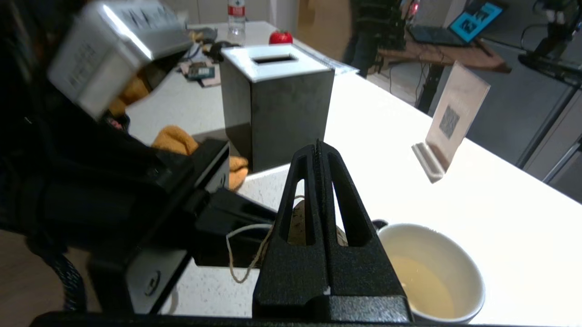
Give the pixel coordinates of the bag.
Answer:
(298, 222)

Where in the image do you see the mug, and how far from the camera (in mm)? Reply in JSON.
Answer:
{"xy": [432, 272], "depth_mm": 253}

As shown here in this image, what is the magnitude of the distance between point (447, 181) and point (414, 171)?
0.053 m

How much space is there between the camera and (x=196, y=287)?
0.301m

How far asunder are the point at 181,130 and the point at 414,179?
0.401 m

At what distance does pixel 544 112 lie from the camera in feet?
4.151

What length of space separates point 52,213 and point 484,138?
1.789 metres

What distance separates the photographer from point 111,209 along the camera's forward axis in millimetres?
138

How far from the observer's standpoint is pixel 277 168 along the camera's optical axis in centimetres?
48.5

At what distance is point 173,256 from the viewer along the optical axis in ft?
0.480

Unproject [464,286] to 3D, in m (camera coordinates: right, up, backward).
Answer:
(0.136, -0.098, -0.227)

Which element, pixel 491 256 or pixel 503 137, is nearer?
pixel 491 256

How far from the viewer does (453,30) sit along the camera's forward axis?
4.710 feet

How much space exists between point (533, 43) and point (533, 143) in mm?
455

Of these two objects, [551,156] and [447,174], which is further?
[551,156]

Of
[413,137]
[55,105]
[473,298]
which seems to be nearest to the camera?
[55,105]

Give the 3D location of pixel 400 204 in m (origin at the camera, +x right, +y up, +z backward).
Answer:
(0.159, -0.061, -0.427)

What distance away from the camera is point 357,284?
0.229ft

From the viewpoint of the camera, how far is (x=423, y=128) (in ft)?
2.020
